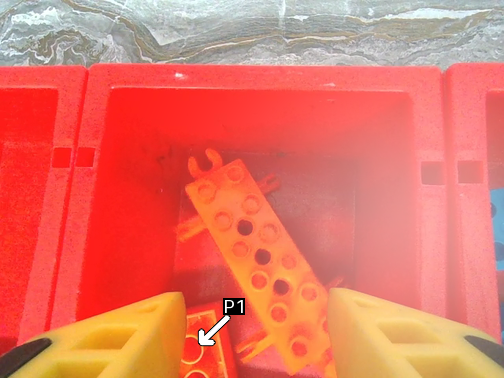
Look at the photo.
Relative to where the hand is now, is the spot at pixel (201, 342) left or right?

left

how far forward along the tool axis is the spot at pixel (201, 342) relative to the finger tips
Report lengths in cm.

3

